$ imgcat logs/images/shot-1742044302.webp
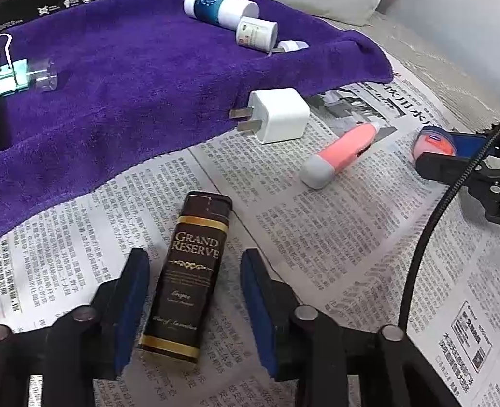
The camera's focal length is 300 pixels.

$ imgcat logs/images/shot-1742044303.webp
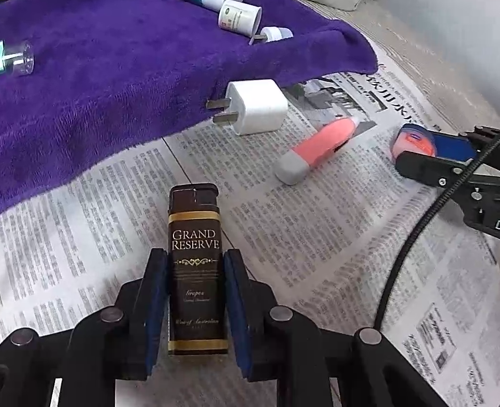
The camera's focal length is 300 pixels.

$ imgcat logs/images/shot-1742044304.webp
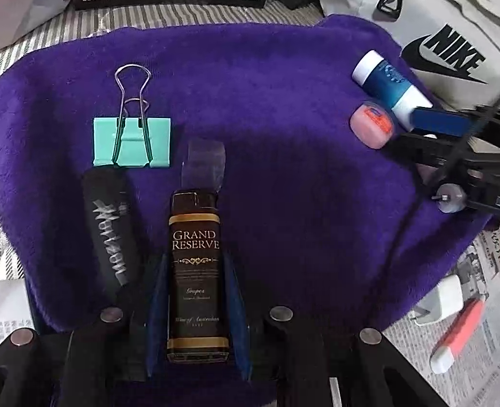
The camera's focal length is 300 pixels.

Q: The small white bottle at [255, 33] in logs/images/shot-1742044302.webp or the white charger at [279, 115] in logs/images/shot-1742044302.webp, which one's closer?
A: the white charger
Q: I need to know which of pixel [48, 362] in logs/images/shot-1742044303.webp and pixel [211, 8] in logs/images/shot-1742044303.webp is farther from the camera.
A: pixel [211, 8] in logs/images/shot-1742044303.webp
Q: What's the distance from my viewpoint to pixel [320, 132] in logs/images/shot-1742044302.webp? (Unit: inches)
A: around 7.7 inches
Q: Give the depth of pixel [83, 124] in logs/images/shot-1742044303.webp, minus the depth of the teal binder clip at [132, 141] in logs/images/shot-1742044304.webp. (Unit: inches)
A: -0.9 inches
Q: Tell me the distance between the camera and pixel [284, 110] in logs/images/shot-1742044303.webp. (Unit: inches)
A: around 6.5 inches
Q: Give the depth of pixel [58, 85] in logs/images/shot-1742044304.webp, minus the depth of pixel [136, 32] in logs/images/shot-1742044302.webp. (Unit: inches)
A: -4.3 inches
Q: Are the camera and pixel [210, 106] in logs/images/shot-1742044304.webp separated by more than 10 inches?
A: no
